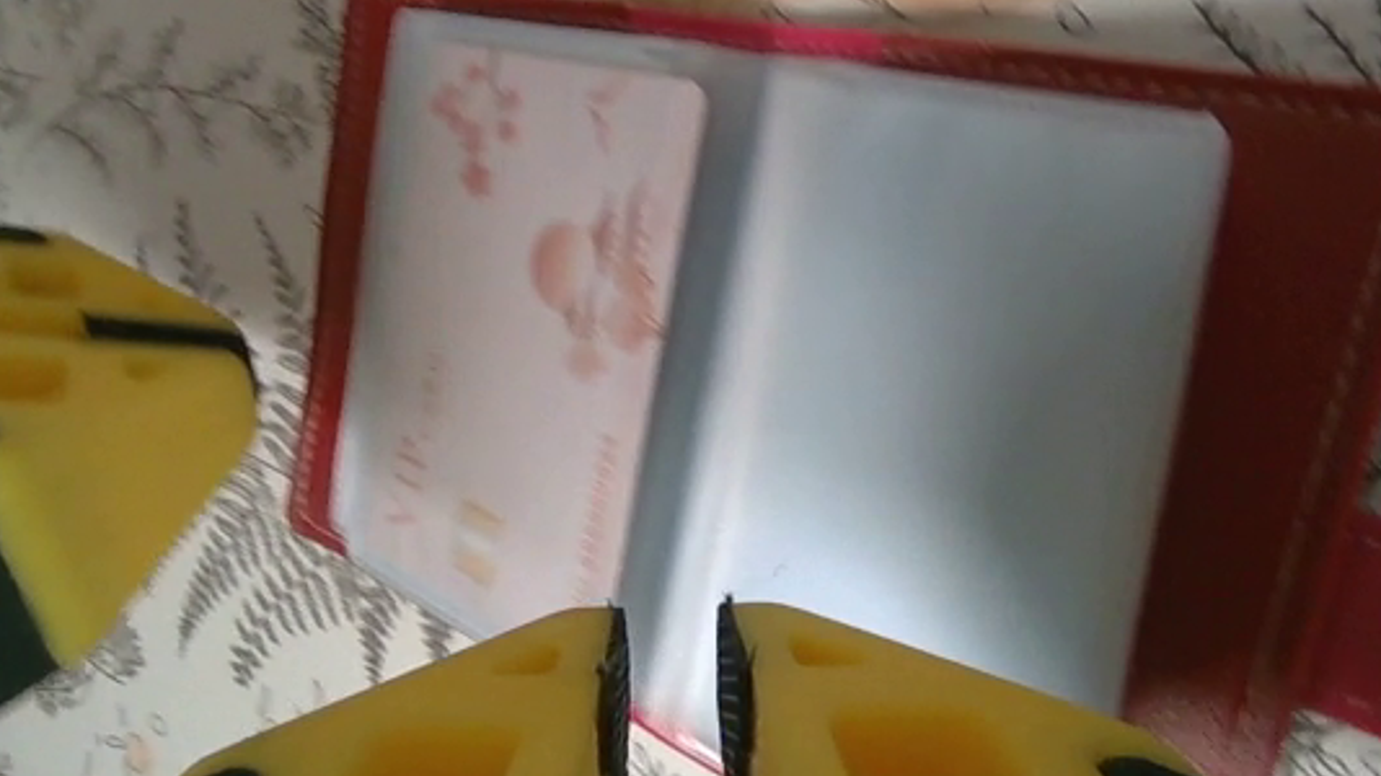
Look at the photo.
the pale pinkish credit card/the red cover at (1340, 164) closer to camera = the red cover
the pale pinkish credit card end-to-end length = 8.9cm
